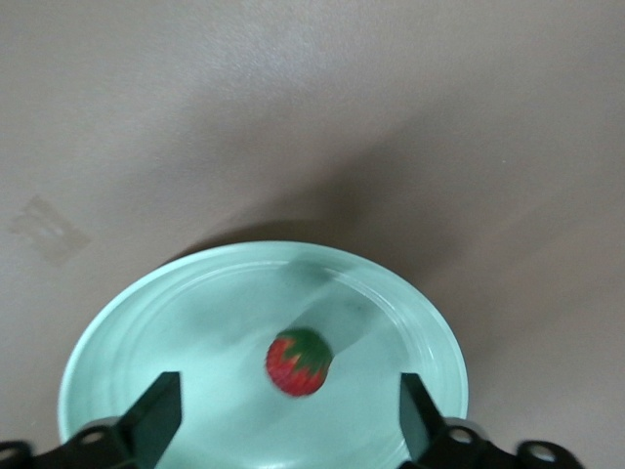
Does the end effector need a leftward or rightward shift to align with the pale mint-green round plate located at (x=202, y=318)?

left

Give the along-axis distance from the fingertip plane to the strawberry. (in cm) Roughly is fine.

1

5.6 cm forward along the gripper axis — would that still leave it short of the pale mint-green round plate?

No.

by how far is the pale mint-green round plate above or below the gripper axis in the wrist cam image
(in cm) Roughly is fine. Count up as positive.

+2

